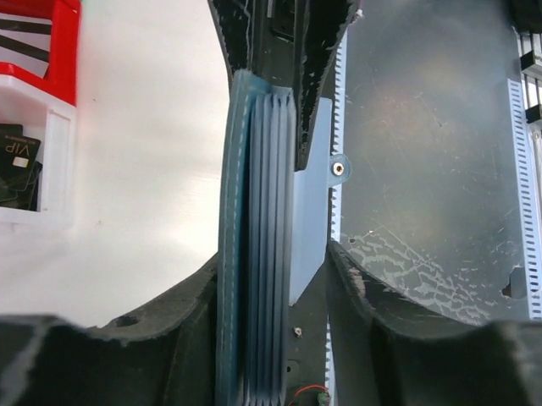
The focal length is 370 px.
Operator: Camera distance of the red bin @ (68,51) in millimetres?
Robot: 365
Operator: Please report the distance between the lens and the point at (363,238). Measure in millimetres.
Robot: 472
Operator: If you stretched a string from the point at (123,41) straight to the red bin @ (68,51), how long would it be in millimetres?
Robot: 77
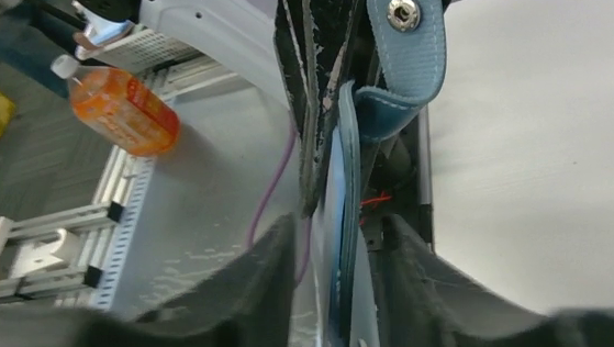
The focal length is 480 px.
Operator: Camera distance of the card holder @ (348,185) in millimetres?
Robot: 121
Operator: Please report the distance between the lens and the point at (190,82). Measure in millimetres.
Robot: 882
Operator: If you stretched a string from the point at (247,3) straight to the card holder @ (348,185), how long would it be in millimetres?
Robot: 342
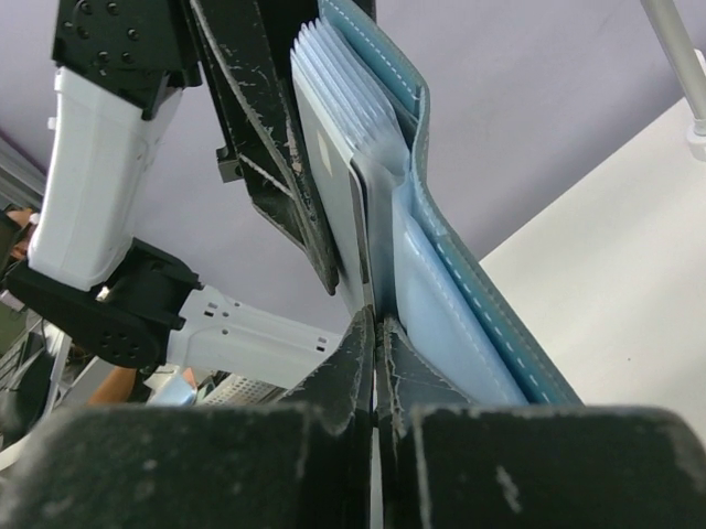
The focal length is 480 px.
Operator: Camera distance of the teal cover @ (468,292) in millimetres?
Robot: 105
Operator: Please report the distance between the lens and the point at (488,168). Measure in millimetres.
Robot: 695
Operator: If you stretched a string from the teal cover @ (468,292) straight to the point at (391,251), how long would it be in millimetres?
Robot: 30
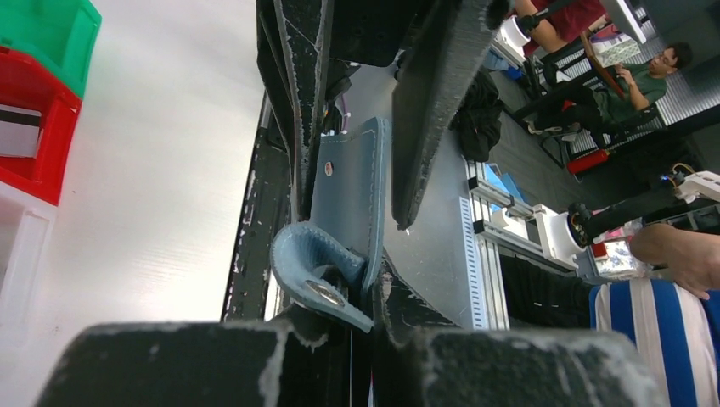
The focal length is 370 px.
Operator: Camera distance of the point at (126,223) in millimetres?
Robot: 394
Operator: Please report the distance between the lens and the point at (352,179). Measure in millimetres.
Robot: 116
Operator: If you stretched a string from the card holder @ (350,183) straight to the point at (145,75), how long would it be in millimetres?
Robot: 475
